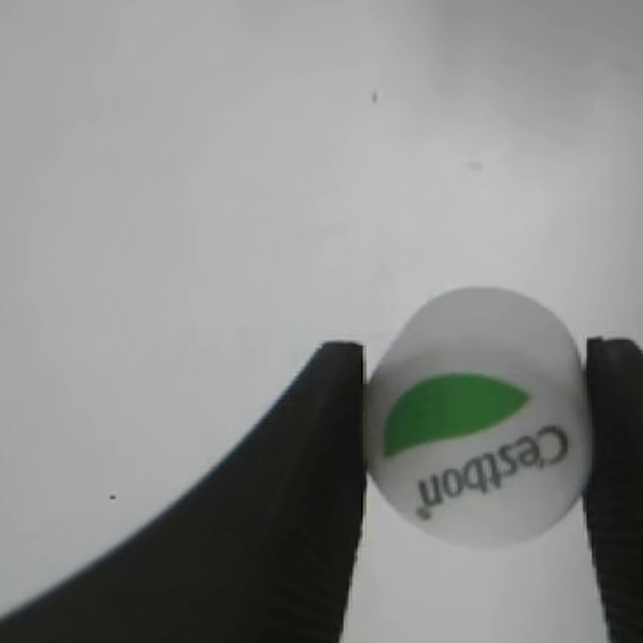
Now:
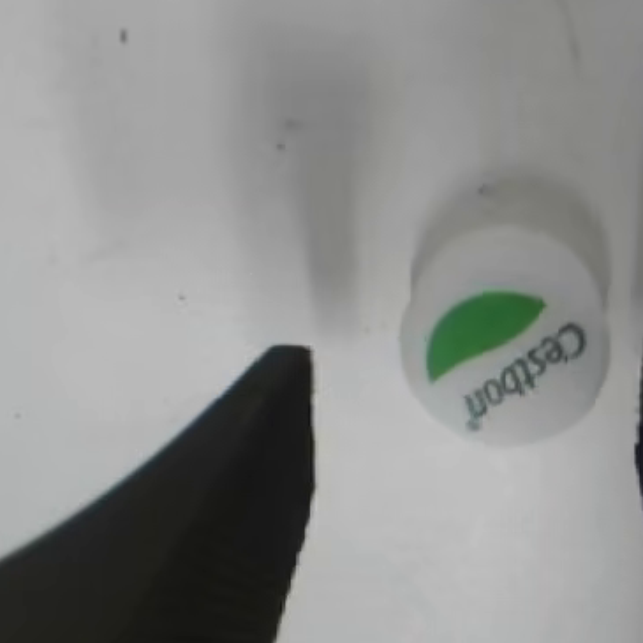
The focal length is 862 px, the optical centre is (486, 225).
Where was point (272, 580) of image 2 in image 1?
on the gripper
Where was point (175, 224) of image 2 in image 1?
[395, 250]
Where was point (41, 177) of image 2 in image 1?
[311, 210]
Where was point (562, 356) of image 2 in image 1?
moved
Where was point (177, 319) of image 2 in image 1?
[382, 310]
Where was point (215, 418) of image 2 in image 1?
on the gripper
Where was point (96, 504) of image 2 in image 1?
on the gripper
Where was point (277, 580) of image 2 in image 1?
on the gripper
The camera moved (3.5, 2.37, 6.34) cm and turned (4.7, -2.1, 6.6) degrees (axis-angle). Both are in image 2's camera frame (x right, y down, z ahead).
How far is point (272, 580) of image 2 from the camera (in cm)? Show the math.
In image 1: it moves with the camera, so can't triangulate
Depth ~ 10.1 cm
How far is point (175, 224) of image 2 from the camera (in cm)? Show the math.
In image 1: (395, 250)
Lens distortion: small
Without the rotation = (395, 250) rotated by (-4.7, 2.1, -6.6) degrees = (434, 329)
Shift in x = 434 - 175 = 259 px
Pixels from centre = 434 - 486 = -52 px
Depth = (focal length * move right - pixels from centre * move ahead) / shift = (862 * 3.5 - (-52) * 6.34) / 259 = (3017 - (-329.68)) / 259 = 3346.68 / 259 = 12.9 cm
